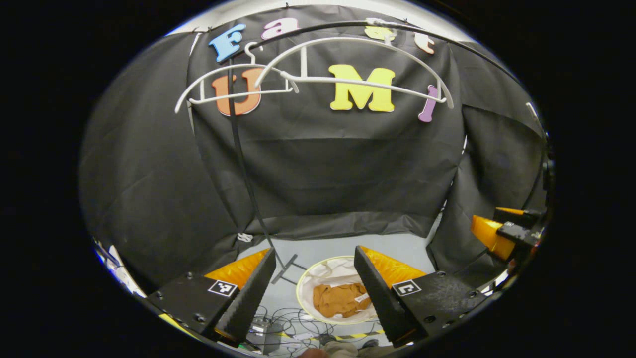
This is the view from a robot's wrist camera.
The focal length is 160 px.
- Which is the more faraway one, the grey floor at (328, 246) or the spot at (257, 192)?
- The grey floor at (328, 246).
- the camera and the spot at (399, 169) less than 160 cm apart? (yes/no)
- Yes.
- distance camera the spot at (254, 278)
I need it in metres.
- 0.087 m.
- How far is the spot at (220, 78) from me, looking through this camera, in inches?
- 21.2 in.
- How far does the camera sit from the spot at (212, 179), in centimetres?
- 83.1 cm.
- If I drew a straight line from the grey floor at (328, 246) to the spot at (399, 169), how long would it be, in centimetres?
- 79.7 cm.
